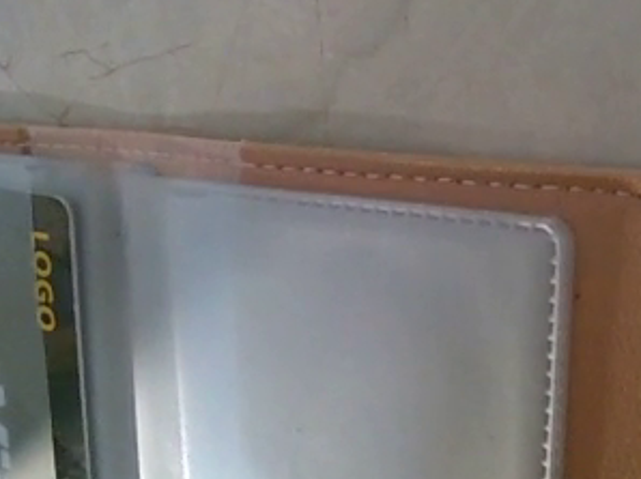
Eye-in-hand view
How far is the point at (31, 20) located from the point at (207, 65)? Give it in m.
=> around 0.037 meters
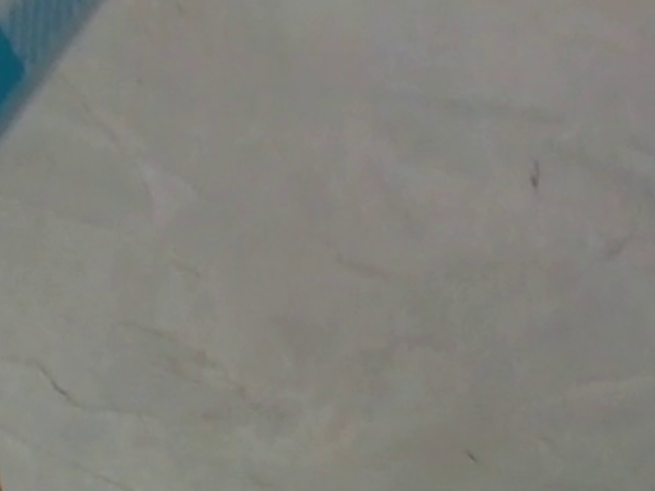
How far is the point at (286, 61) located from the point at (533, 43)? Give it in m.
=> around 0.108 meters
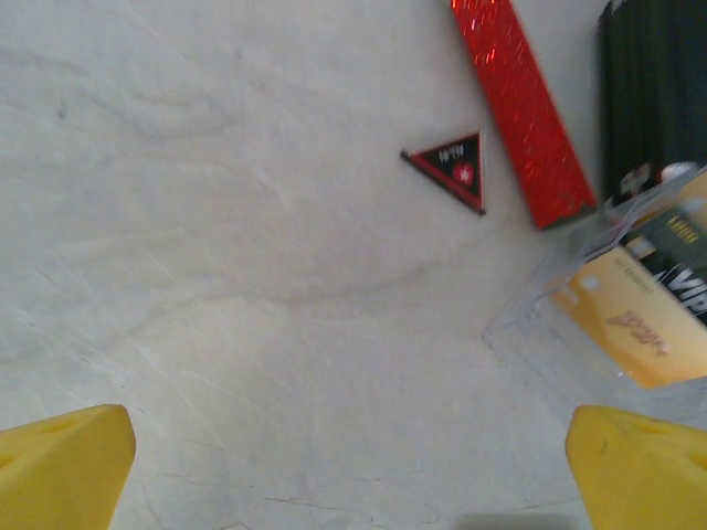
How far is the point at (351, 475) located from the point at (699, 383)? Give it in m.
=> around 0.251 meters
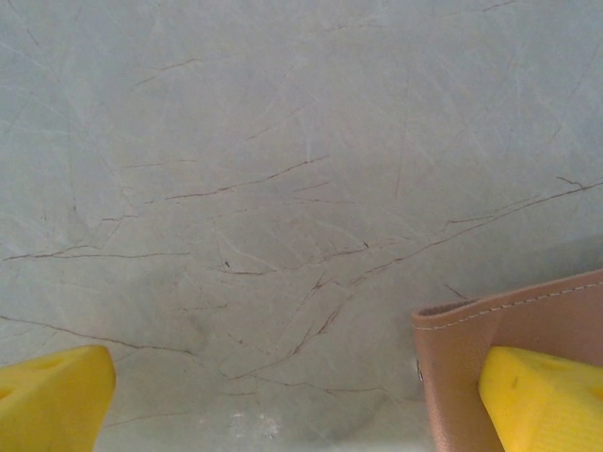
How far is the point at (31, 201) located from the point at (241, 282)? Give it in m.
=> around 0.060 meters
